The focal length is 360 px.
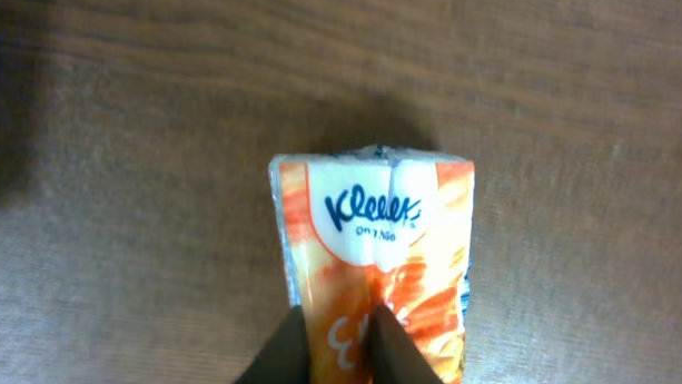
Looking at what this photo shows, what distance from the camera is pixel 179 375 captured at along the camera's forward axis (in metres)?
0.109

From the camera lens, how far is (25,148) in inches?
3.99

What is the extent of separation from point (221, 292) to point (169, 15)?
83 mm

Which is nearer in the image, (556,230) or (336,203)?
(336,203)

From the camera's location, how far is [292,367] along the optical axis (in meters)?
0.065

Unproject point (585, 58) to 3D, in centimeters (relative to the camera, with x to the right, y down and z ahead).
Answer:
(7.9, -4.3, 11.6)

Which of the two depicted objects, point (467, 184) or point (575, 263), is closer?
point (467, 184)

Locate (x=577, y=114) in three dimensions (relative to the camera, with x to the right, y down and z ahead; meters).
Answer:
(0.077, -0.025, 0.117)

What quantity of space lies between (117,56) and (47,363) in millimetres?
93

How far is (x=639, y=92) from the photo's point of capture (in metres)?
0.118

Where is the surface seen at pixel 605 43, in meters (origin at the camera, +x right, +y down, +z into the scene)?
(0.085, -0.048, 0.116)

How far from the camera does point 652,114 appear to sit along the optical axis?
0.390ft

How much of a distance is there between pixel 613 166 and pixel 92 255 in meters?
0.166

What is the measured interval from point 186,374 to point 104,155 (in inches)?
2.77

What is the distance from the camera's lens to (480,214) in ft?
0.378

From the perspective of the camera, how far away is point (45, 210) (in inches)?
4.05

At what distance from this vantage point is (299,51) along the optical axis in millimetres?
107

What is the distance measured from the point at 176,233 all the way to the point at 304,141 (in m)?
0.047

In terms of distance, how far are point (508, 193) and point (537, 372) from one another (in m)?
0.062

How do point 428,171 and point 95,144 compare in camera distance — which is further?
point 95,144

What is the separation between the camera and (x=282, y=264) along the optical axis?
0.362 feet
